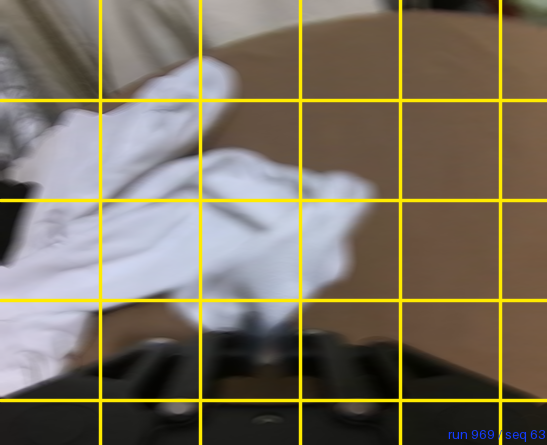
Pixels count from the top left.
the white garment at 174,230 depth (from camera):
197 mm
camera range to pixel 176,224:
198 mm
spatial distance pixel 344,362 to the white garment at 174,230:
154 mm
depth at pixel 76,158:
411 mm
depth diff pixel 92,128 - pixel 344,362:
367 mm
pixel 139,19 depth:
640 mm
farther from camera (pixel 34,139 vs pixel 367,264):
Pixel 34,139
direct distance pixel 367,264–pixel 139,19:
873 mm
